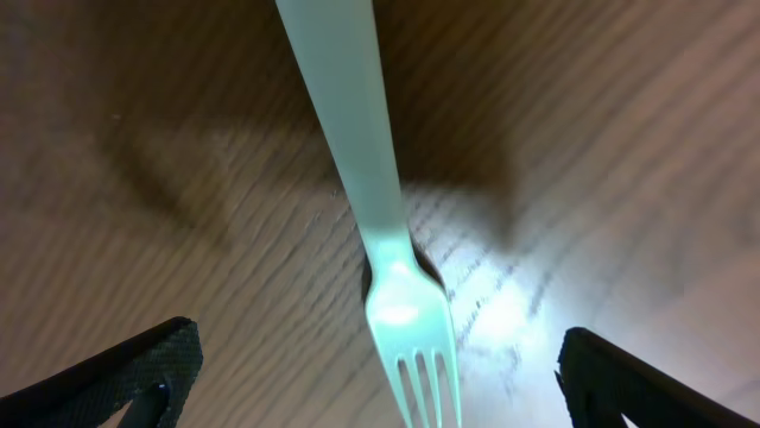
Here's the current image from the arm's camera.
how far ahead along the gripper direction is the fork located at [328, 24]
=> 1.1 inches.
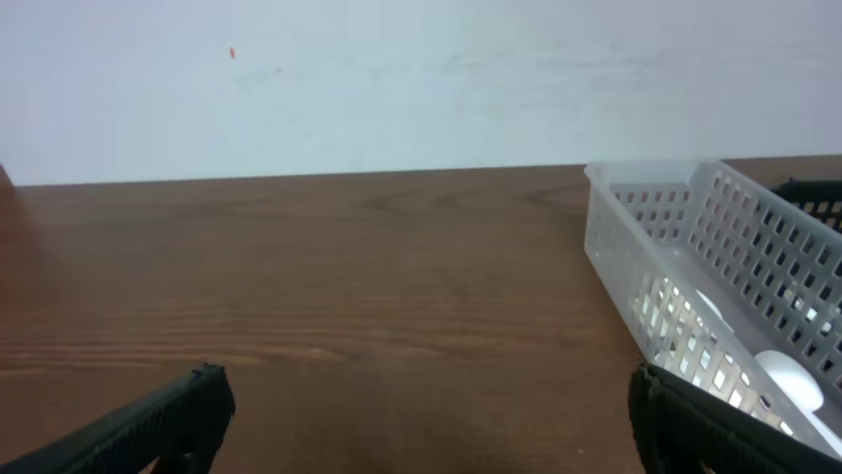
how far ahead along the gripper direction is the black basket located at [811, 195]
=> 10.4 inches.
